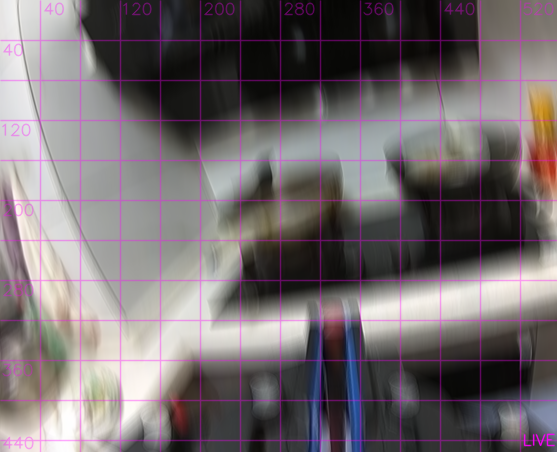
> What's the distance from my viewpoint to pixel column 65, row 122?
About 25.6 inches
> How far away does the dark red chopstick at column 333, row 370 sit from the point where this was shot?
About 4.3 inches
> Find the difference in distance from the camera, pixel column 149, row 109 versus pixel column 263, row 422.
About 34.4 inches
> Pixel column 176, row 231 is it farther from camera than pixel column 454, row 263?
Yes
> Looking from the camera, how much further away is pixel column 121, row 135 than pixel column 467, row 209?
About 4.9 inches
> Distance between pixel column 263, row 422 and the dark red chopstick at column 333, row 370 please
About 1.7 inches
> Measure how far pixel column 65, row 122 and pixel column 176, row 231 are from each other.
About 17.6 inches
